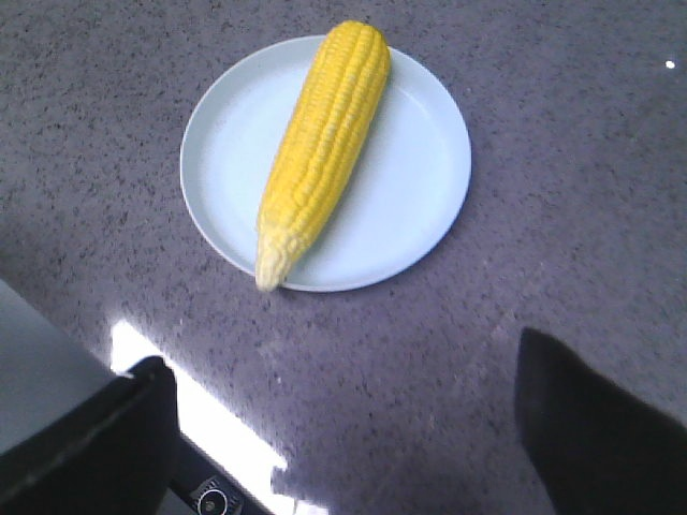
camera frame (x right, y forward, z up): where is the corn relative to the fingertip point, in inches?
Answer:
(-0.1, 7.9, 4.9)
